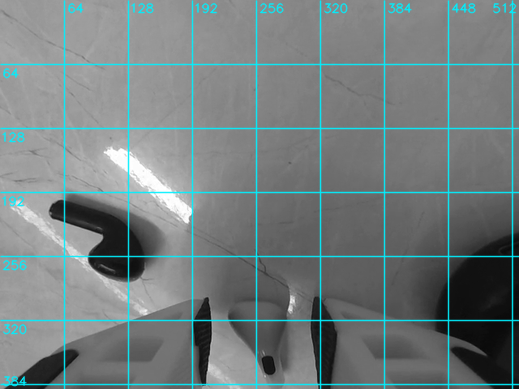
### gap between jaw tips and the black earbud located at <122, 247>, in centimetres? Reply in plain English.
The black earbud located at <122, 247> is 4.4 cm away.

